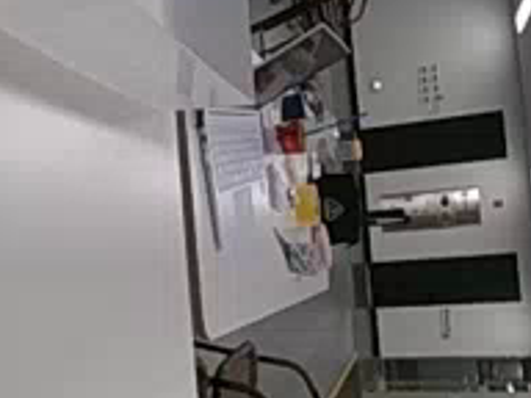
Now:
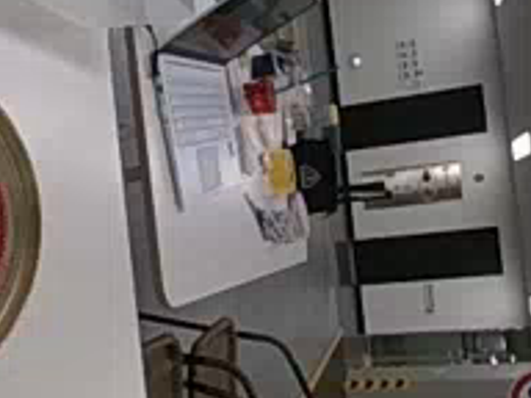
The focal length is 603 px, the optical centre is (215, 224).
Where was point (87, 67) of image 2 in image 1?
[160, 144]
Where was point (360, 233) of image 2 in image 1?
[377, 256]
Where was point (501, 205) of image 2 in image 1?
[521, 232]
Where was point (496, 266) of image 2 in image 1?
[514, 293]
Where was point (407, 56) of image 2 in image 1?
[428, 81]
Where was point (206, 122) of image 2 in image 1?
[242, 165]
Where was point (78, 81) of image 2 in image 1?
[154, 158]
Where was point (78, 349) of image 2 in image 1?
[152, 389]
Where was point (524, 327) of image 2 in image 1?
out of view
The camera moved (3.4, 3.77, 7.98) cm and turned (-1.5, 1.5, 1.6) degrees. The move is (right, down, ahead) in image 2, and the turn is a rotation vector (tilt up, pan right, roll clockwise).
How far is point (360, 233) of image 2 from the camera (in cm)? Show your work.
Match in image 1: (377, 256)
Lens distortion: small
Without the rotation = (377, 256) rotated by (1.5, -1.5, -1.6) degrees = (361, 236)
Disparity in y = 236 − 233 = 3 px, too small to triangulate
Depth by eye ≈ 785.4 cm
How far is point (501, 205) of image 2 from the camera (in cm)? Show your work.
Match in image 1: (521, 232)
Lens distortion: small
Without the rotation = (521, 232) rotated by (1.5, -1.5, -1.6) degrees = (501, 208)
Disparity in y = 208 − 205 = 3 px, too small to triangulate
Depth by eye ≈ 725.2 cm
